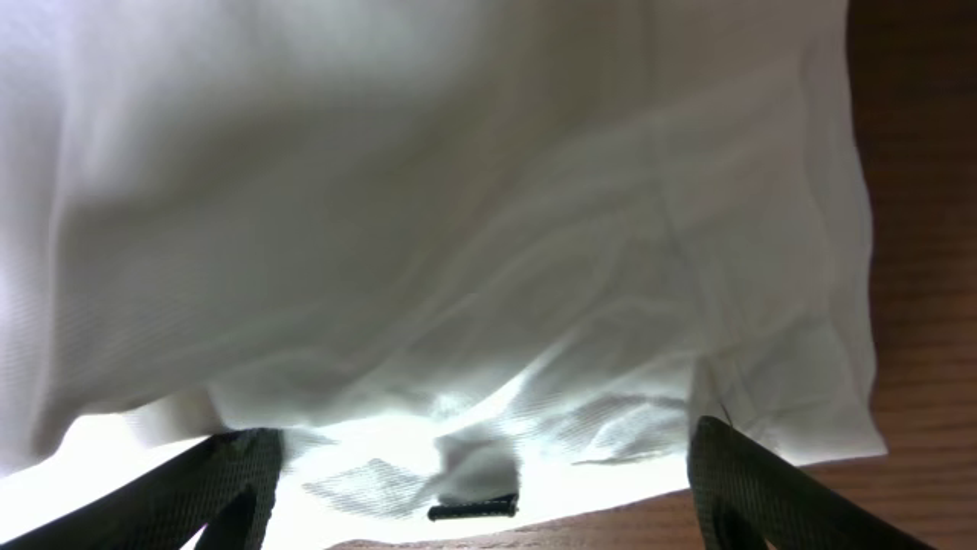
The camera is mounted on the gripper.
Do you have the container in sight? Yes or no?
No.
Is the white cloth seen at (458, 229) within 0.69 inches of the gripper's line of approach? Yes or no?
No.
